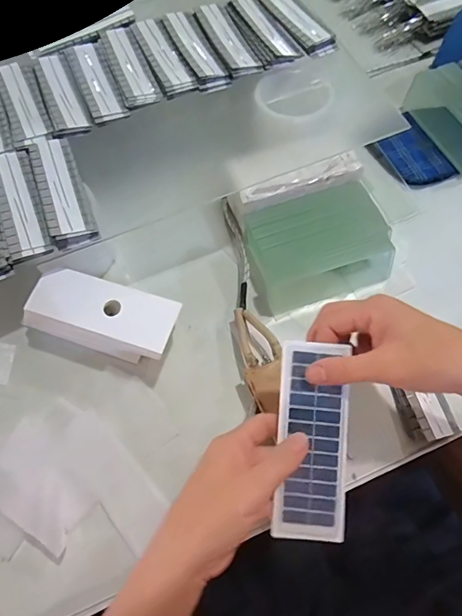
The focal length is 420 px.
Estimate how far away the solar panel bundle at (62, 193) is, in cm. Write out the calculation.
Endpoints: (41, 138), (77, 245)
Actual size ≈ 11.4 cm
Size in the image = sqrt((77 - 41)^2 + (245 - 138)^2) = 113 px
Depth = focal length * actual size / size in the image = 420 * 11.4 / 113 = 42.4 cm
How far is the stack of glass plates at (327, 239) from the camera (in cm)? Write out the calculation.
Endpoints: (251, 272), (390, 228)
Actual size ≈ 15.9 cm
Size in the image = sqrt((390 - 251)^2 + (272 - 228)^2) = 146 px
Depth = focal length * actual size / size in the image = 420 * 15.9 / 146 = 45.7 cm
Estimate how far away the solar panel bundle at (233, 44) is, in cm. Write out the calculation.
Endpoints: (202, 5), (251, 74)
Actual size ≈ 10.1 cm
Size in the image = sqrt((251 - 202)^2 + (74 - 5)^2) = 85 px
Depth = focal length * actual size / size in the image = 420 * 10.1 / 85 = 49.9 cm
